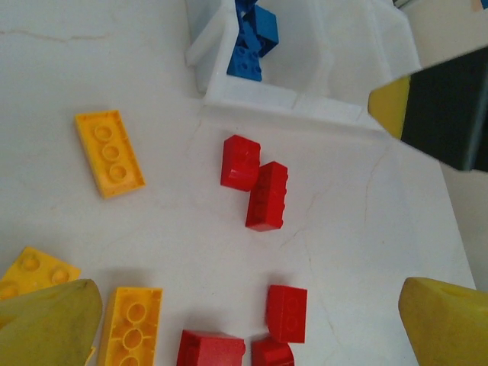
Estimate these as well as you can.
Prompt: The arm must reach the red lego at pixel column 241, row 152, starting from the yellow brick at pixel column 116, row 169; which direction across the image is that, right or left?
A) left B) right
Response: B) right

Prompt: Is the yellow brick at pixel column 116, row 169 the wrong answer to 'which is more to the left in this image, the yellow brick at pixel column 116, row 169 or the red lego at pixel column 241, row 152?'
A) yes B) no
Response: B) no

